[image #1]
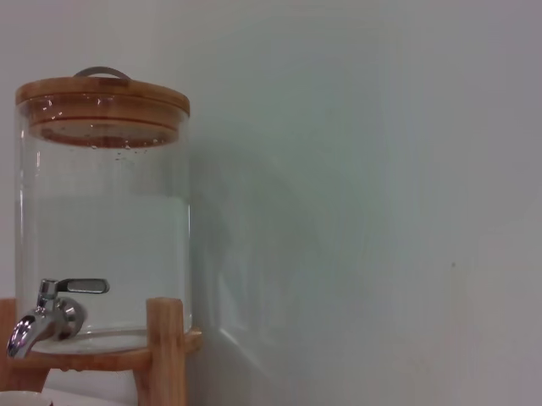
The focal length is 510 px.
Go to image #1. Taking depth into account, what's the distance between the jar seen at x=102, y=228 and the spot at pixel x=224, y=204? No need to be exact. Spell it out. seventeen centimetres
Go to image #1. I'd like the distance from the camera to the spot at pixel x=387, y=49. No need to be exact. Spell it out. forty-six centimetres
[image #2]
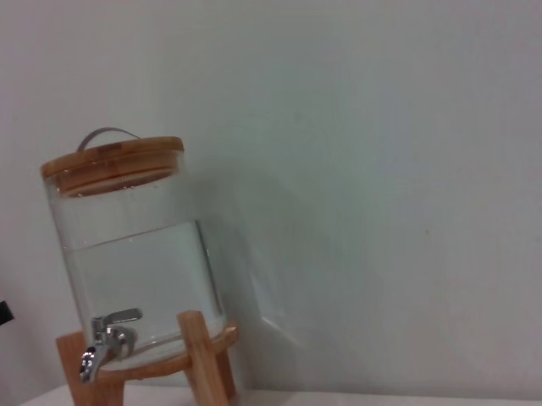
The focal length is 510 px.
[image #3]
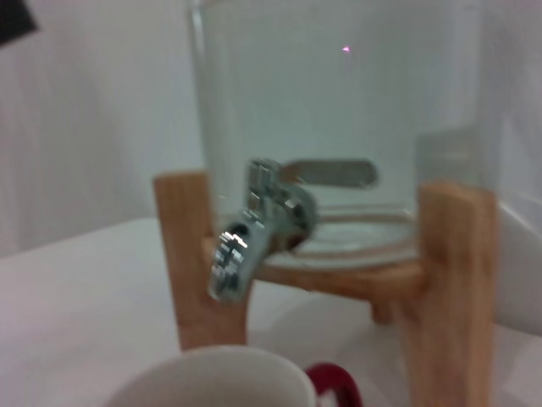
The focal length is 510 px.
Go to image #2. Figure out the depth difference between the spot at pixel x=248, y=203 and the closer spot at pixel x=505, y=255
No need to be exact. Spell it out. sixteen centimetres
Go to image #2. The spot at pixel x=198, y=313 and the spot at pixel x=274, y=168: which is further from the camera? the spot at pixel x=274, y=168
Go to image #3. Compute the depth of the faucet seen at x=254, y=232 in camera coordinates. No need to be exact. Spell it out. twenty-two centimetres
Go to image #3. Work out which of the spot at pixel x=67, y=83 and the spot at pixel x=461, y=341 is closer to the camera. the spot at pixel x=461, y=341
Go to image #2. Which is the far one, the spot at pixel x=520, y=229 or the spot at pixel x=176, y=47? the spot at pixel x=176, y=47
